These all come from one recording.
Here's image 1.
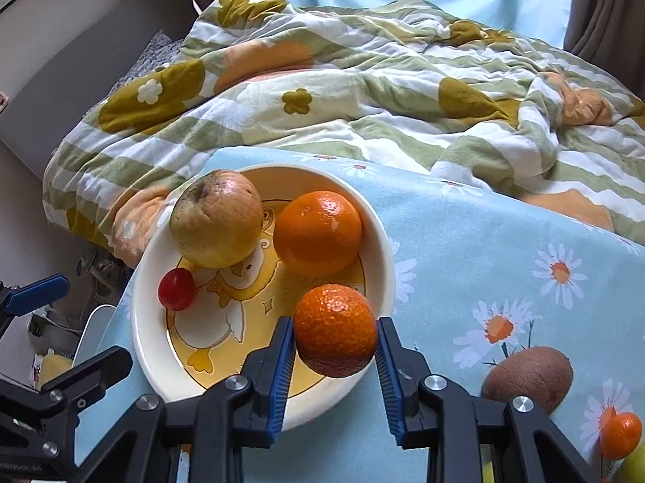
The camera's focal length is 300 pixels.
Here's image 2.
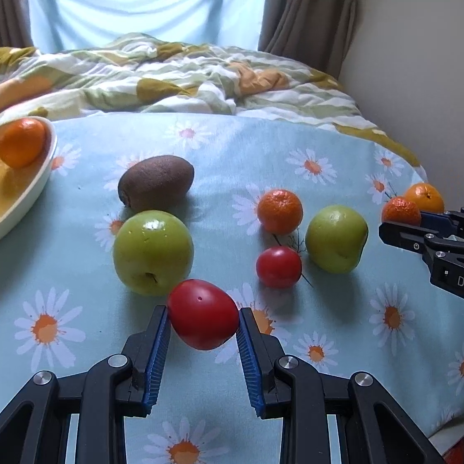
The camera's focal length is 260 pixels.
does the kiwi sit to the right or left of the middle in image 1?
right
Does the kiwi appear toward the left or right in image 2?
left
